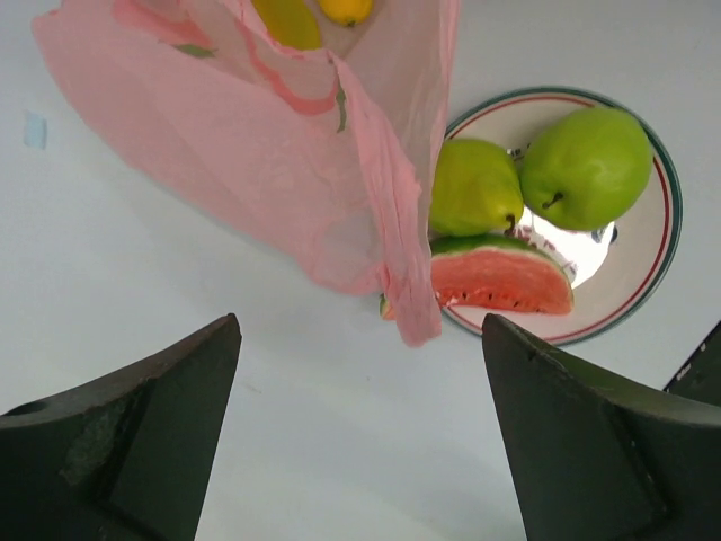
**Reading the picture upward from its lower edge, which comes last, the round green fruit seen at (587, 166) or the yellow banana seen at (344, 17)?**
the yellow banana

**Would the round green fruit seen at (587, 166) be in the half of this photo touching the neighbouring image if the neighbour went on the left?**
no

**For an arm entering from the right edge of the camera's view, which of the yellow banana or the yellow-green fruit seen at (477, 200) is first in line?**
the yellow-green fruit

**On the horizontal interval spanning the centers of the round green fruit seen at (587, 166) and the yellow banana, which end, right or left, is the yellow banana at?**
left

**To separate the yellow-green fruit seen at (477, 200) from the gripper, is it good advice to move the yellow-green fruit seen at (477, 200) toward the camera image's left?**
no

